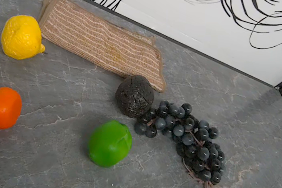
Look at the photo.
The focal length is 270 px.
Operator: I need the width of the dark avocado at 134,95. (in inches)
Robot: 2.3 in
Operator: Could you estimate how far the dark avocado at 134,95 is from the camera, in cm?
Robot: 39.3 cm
